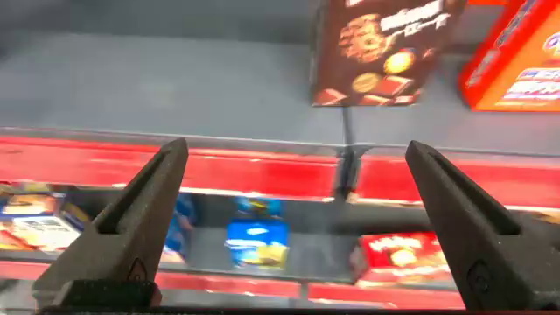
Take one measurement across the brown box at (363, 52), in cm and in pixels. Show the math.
True size ~ 9.2 cm
Endpoints: (313, 52), (438, 52)
Size in the image = 438 - 313 = 125 px
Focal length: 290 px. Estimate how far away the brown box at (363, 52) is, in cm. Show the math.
Distance = focal length * true size / size in the image = 290 * 9.2 / 125 = 21.3 cm
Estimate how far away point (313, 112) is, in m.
0.249
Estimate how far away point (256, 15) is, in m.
0.347
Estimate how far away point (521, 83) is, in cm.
22.3
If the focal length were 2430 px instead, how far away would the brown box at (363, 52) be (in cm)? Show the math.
Distance = focal length * true size / size in the image = 2430 * 9.2 / 125 = 178.8 cm
